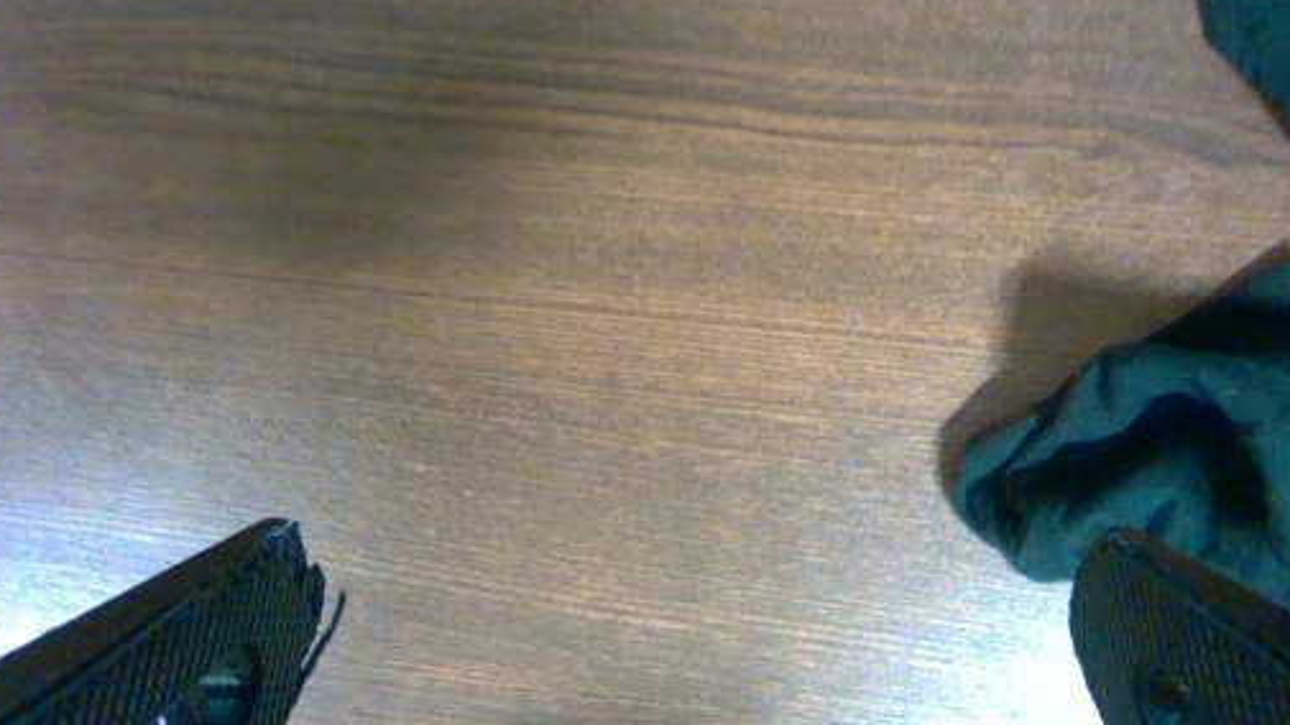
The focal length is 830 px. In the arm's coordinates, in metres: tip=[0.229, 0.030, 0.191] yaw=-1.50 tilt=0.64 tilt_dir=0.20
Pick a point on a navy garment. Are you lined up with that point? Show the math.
Navy garment: pixel (1288, 435)
Where the gripper would land if lowered straight down: (750, 481)
Error right in the image ≈ 0.147 m
Error up in the image ≈ 0.016 m
Image right, in the arm's axes = (cos(yaw), sin(yaw)) = (cos(-1.50), sin(-1.50)) = (0.071, -0.997)
Image up, in the arm's axes = (-sin(yaw), cos(yaw)) = (0.997, 0.071)
Move = error right × image right + error up × image up = 0.147 × (0.071, -0.997) + 0.016 × (0.997, 0.071) = (0.026, -0.145) m
Target = tip + move = (0.229, 0.030) + (0.026, -0.145) = (0.255, -0.115) m
Length of the move = √(0.026² + (-0.145)²) = 0.147 m
Lined up (within 0.02 m)? 0.147 ≥ 0.02, so no
